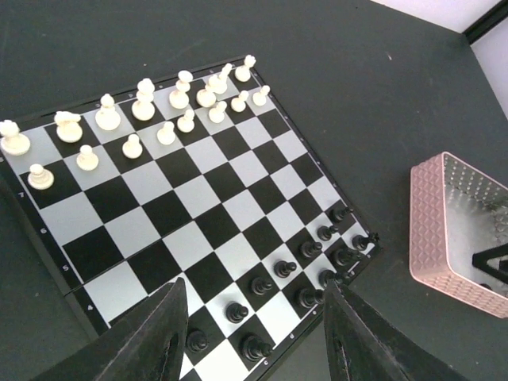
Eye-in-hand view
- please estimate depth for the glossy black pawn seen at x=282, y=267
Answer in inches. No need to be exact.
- 11 in
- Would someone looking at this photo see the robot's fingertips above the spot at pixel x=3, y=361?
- yes
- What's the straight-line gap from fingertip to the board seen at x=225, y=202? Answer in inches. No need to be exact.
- 8 in
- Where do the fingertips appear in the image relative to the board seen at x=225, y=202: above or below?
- below
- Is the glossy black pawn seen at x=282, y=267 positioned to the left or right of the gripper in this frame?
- right
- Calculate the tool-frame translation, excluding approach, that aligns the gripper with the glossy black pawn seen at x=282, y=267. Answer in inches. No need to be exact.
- 1 in right, then 4 in down
